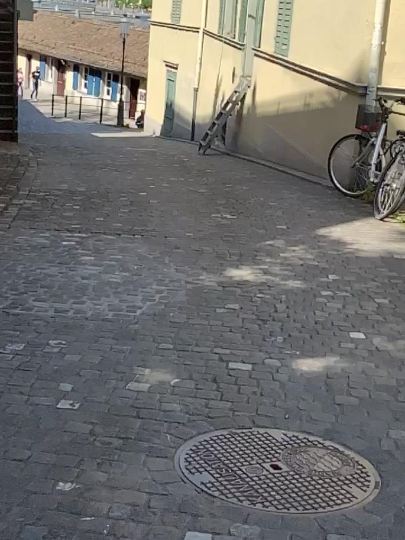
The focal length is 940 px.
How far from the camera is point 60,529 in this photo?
9.43 feet

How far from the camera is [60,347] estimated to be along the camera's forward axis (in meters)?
4.56

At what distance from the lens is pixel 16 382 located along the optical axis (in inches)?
160

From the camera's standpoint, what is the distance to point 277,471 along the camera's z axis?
3.39 m

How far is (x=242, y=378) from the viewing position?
433cm

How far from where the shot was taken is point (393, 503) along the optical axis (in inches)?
127

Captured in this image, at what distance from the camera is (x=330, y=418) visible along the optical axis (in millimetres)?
3918
